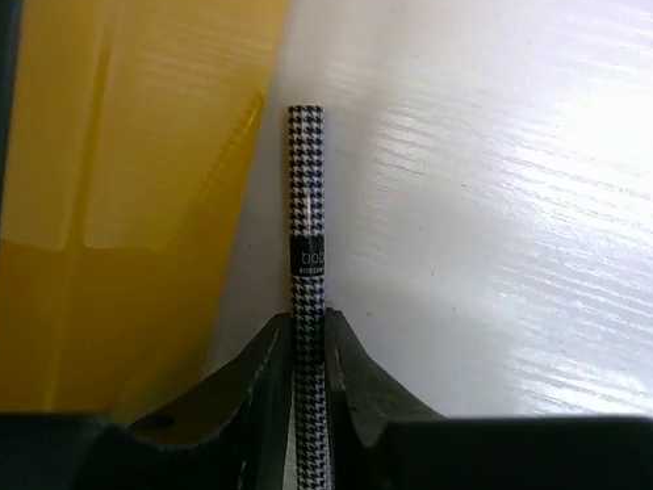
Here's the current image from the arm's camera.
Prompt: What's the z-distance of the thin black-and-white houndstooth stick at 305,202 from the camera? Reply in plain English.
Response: The distance from the camera to the thin black-and-white houndstooth stick at 305,202 comes out to 5.4 inches.

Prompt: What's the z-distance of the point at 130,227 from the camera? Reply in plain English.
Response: The distance from the camera to the point at 130,227 comes out to 5.8 inches.

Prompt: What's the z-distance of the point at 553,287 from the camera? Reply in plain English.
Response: The distance from the camera to the point at 553,287 comes out to 5.5 inches.

